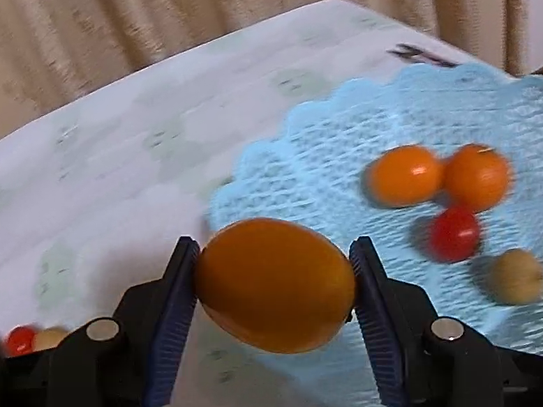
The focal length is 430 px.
If the goal is to get the red tomato located at column 456, row 231 farther from the photo's vertical midline, should I tap its left or right side? Left.
Moving the center of a region of interest from the orange located at column 273, row 283 over to the red tomato located at column 456, row 231, is the horizontal move to the left or right? Right.
By the rule that equal-sized things look smaller with distance, which of two equal-sized objects at these positions would seem smallest, the red tomato located at column 456, row 231 or the orange located at column 273, row 283? The red tomato.
